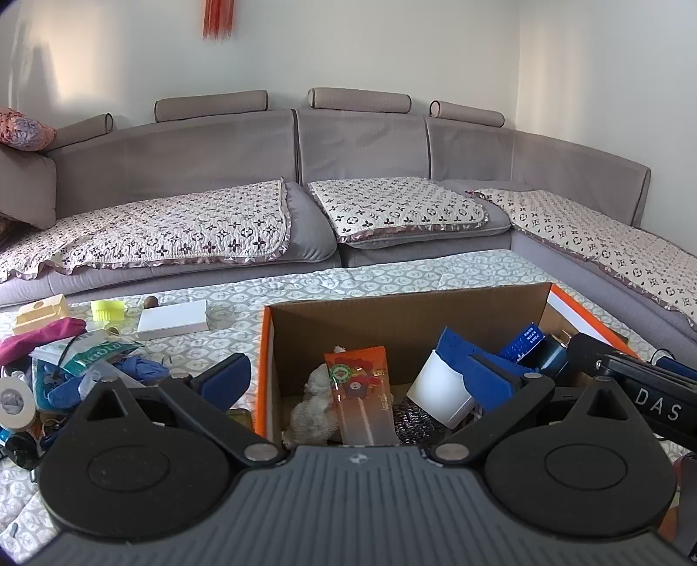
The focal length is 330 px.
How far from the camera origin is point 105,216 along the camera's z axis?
80.3 cm

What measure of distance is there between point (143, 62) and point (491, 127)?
5.310 ft

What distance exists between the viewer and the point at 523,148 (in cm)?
143.1

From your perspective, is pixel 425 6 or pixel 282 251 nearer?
pixel 282 251

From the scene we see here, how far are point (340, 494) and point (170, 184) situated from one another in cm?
127.3

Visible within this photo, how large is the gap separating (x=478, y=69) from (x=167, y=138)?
146.5 cm

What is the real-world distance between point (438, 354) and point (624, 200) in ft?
4.428

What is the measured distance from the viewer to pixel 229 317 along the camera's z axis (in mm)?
324

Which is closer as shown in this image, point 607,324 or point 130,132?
point 607,324

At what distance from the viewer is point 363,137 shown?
48.90 inches

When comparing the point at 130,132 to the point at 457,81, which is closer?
the point at 130,132

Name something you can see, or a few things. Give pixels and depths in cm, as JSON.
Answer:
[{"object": "grey leaf-print quilted cloth", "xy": [392, 279], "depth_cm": 40.7}, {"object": "orange packet", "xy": [361, 392], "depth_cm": 17.8}, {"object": "white flat box", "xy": [173, 321], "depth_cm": 29.1}, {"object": "yellow cup", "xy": [104, 309], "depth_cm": 27.2}]

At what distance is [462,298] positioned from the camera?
0.227 meters

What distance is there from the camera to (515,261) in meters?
0.473

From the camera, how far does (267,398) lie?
0.137 meters

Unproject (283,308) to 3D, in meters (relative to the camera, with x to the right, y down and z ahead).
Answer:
(-0.049, 0.017, 0.202)

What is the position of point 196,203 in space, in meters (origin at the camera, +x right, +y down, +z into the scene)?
(-0.491, -0.230, 0.863)

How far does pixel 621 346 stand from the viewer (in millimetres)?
166
